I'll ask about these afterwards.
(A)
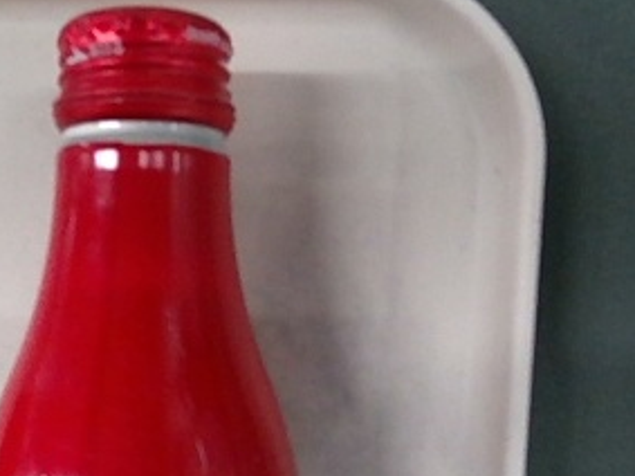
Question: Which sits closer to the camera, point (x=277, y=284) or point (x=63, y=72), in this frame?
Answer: Point (x=63, y=72)

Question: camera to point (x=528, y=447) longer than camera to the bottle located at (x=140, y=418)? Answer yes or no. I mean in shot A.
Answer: Yes

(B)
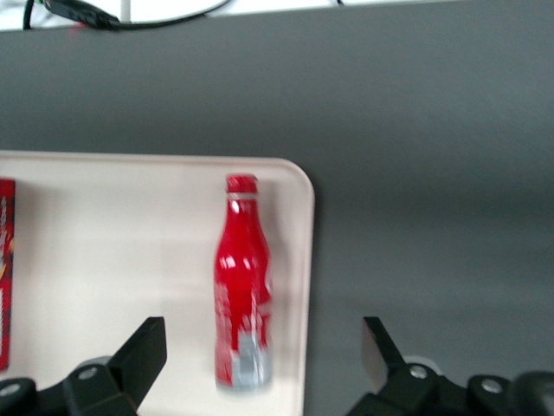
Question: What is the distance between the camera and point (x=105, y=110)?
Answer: 35.7 centimeters

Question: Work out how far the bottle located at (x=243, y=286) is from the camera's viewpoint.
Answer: 28.7 centimeters

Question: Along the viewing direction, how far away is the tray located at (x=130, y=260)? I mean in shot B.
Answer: 35.1 centimeters

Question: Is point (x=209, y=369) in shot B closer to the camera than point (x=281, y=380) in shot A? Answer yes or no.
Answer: No

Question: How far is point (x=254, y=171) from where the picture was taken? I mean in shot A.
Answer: 16.8 centimeters

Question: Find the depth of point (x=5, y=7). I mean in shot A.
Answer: 17.3 centimeters

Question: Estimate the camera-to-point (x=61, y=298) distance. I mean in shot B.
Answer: 36.2 centimeters

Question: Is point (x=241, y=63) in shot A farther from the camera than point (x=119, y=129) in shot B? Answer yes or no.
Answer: No

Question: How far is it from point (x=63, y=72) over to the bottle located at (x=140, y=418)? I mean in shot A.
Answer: 5.7 centimeters

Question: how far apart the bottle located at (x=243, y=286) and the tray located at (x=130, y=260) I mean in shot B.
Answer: 14.3 centimeters

